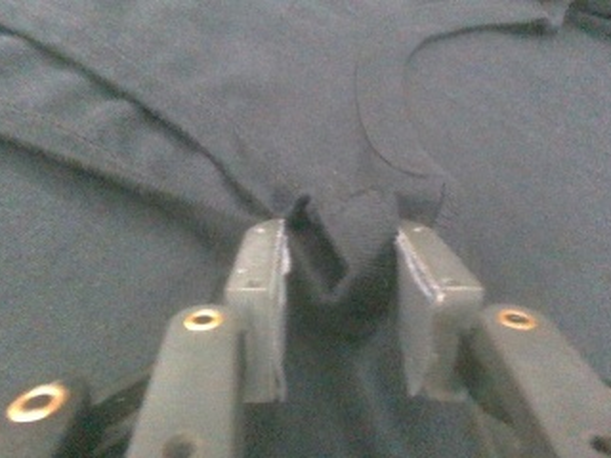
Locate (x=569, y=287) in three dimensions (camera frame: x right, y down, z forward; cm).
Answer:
(8.5, 1.9, 13.5)

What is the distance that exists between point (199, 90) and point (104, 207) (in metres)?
0.06

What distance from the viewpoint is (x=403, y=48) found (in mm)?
177

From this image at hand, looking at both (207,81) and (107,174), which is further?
(207,81)

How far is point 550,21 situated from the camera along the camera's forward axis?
19.9cm

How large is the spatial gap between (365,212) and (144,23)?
121mm

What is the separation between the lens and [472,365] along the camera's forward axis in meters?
0.07

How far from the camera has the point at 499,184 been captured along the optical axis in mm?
154

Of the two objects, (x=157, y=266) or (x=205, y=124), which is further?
(x=205, y=124)

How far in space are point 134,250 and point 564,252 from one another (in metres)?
0.14

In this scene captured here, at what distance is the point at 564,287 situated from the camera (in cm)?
13.4

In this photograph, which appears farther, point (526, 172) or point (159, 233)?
point (526, 172)

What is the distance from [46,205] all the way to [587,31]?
248 mm

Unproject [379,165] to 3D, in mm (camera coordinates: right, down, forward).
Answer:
(25, -22, 140)

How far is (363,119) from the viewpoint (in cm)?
15.4

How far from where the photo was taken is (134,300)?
0.10 metres

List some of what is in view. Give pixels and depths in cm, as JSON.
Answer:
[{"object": "dark fabric", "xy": [350, 258], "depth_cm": 9.8}]

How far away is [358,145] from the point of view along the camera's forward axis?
14.5cm
